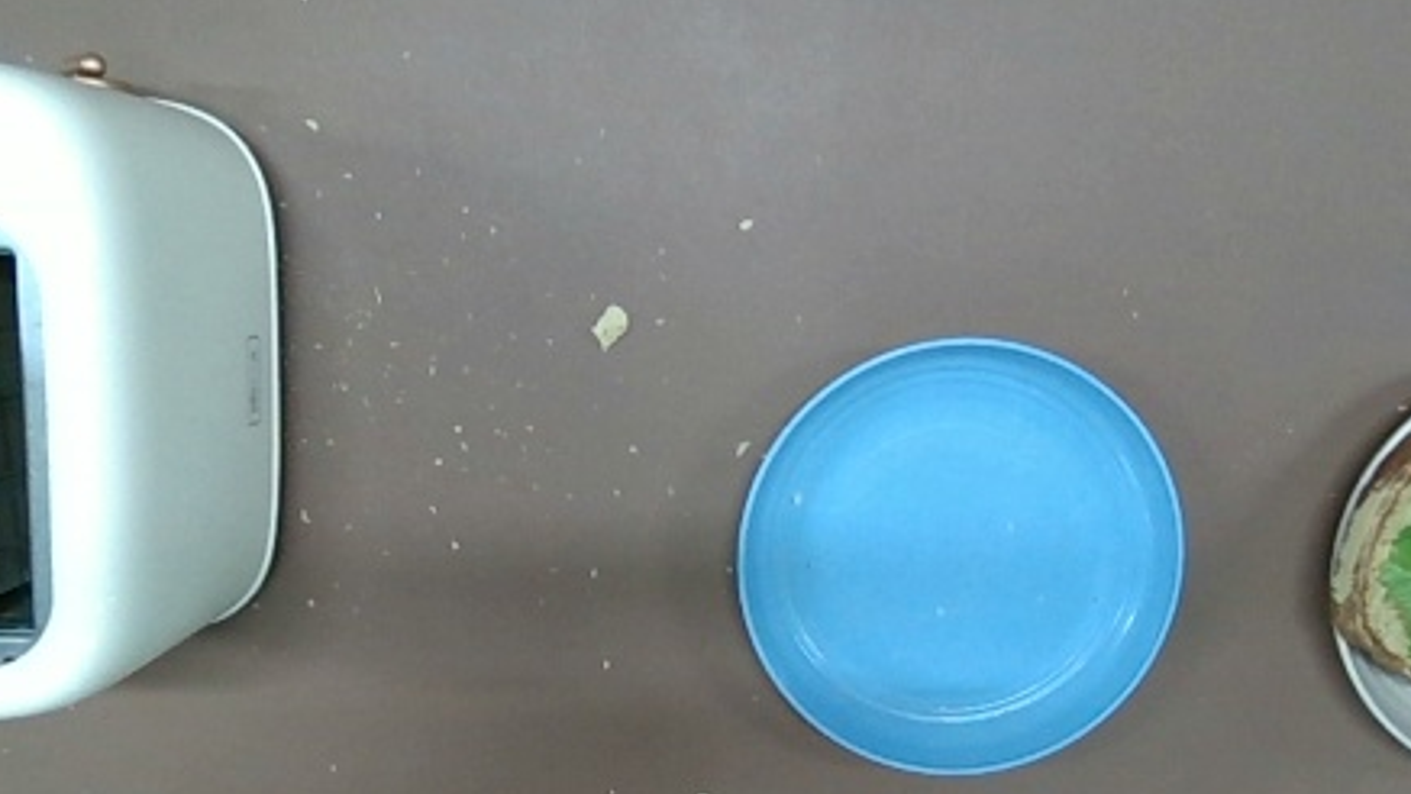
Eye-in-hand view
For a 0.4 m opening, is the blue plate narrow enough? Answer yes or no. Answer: yes
